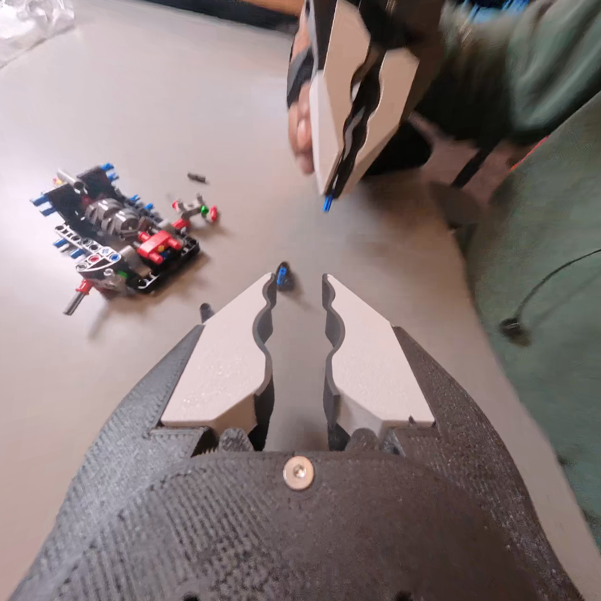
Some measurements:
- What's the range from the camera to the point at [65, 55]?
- 12.0 in
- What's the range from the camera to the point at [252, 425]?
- 2.9 in
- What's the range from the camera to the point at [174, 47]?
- 14.3 in
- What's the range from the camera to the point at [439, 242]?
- 10.6 in
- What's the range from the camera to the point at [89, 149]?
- 9.4 in
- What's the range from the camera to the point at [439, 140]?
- 76.5 in
